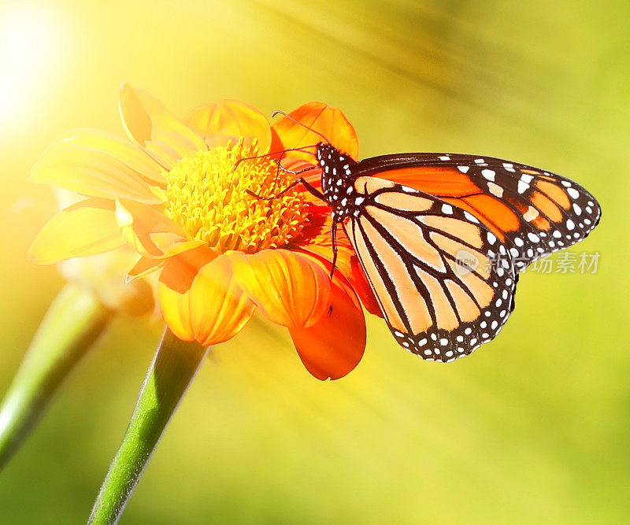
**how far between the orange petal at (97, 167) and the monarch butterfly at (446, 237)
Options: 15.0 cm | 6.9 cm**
6.9 cm

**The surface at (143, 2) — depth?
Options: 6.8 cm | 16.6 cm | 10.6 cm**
16.6 cm

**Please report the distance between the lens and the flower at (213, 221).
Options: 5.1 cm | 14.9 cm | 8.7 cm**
14.9 cm

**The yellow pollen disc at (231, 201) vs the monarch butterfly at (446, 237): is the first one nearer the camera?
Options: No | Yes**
Yes

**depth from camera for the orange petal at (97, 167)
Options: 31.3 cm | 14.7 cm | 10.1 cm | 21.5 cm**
14.7 cm

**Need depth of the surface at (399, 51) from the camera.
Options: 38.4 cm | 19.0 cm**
19.0 cm

